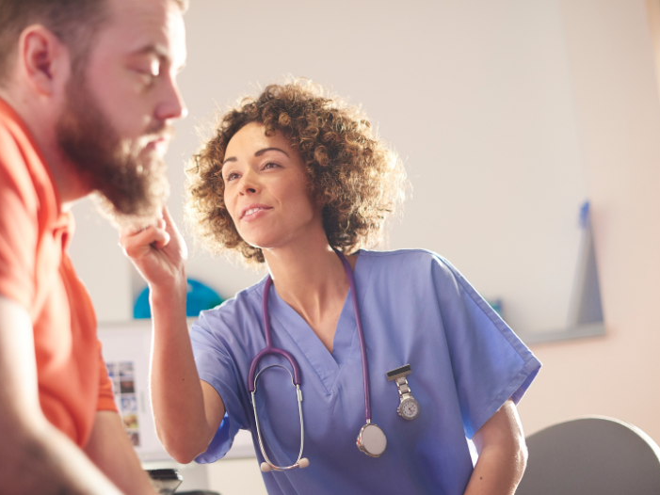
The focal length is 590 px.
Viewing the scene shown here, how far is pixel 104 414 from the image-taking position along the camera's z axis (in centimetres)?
66

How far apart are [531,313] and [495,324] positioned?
1212 mm

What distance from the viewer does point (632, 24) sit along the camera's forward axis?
2.20 m

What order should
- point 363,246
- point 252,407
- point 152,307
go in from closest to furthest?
point 152,307
point 252,407
point 363,246

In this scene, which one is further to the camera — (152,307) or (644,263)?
(644,263)

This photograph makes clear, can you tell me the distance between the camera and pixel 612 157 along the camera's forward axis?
2171 mm

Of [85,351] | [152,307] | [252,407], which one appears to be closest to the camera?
[85,351]

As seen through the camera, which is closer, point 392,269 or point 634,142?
point 392,269

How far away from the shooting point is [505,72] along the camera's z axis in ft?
7.85

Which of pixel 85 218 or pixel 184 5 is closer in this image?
pixel 184 5

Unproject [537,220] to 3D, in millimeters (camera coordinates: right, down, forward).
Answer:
(788, -102, 2324)

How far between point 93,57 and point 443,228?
195cm

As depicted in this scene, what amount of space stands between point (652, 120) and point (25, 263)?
226 centimetres

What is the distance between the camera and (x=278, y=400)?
112cm

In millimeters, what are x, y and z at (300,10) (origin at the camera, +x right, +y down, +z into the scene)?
(-122, -980, 2458)

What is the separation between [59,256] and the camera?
0.53 metres

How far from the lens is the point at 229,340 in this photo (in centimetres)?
119

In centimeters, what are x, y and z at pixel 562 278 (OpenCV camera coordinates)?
(86, 11, 227)

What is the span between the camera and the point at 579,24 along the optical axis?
7.33 ft

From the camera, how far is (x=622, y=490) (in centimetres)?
110

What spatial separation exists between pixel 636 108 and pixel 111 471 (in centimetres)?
216

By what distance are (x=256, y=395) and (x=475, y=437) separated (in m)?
0.42

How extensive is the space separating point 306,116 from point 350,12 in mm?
1344
